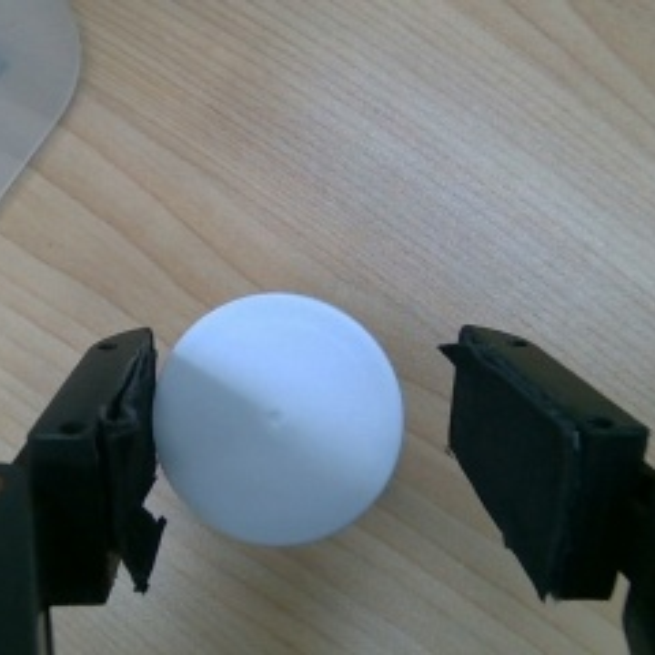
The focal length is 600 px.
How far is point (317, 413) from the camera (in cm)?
9.3
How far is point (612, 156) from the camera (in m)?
0.147
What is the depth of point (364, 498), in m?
0.092
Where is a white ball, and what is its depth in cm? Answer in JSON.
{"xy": [279, 416], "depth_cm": 9.3}
